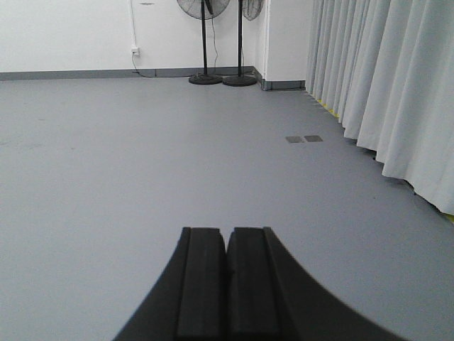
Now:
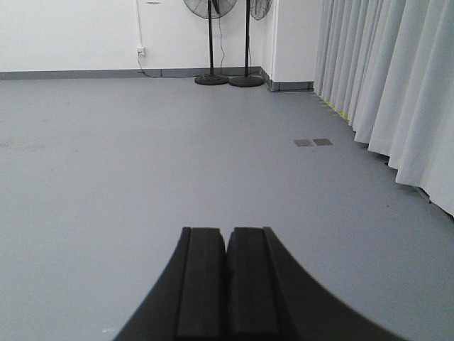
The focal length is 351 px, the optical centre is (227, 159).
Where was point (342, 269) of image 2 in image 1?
[330, 256]
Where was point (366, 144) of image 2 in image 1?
[355, 140]
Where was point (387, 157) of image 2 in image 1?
[375, 152]
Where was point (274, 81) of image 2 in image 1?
[266, 80]
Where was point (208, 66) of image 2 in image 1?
[201, 66]
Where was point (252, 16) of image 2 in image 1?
[244, 17]
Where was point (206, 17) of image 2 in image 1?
[199, 17]
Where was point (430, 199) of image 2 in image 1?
[414, 190]
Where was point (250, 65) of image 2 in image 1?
[243, 64]
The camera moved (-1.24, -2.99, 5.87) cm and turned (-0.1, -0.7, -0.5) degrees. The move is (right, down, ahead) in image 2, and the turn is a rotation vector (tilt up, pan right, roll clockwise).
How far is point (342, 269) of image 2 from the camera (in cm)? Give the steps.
Match in image 1: (330, 256)
Lens distortion: small
Without the rotation = (330, 256) rotated by (0.1, 0.7, 0.5) degrees = (334, 257)
Parallax in y = 257 − 269 = -12 px
Pixels from centre = 257 − 159 = 98 px
Depth = (focal length × move down − pixels from centre × move ahead) ÷ parallax = (351 × (-2.99) − 98 × 5.87) ÷ (-12) = (-1049.49 − 575.26) ÷ (-12) = -1624.75 ÷ (-12) = 135.4 cm
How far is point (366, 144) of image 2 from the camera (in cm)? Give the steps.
Match in image 1: (355, 140)
Lens distortion: small
Without the rotation = (355, 140) rotated by (0.1, 0.7, 0.5) degrees = (360, 140)
Parallax in x = 360 − 366 = -6 px, too small to triangulate
Estimated depth ≈ 235.5 cm
